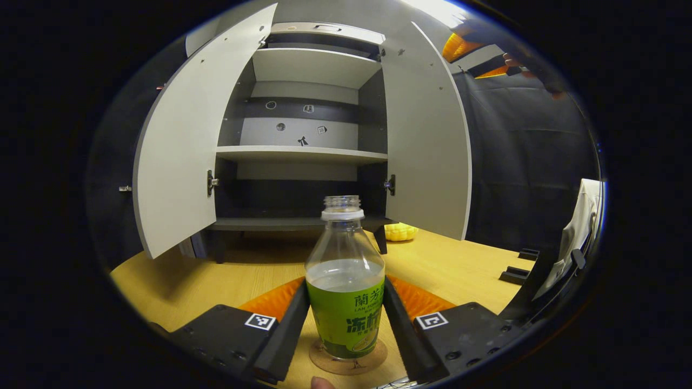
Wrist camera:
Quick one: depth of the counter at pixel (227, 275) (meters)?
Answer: 0.302 meters
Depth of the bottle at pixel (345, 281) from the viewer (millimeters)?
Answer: 100 millimeters
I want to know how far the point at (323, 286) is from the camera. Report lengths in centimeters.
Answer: 10.1 centimeters
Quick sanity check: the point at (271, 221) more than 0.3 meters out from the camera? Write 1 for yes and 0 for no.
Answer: 1
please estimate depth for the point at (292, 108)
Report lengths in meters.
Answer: 0.617 meters
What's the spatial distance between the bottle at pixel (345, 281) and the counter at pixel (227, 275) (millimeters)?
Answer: 377 millimeters
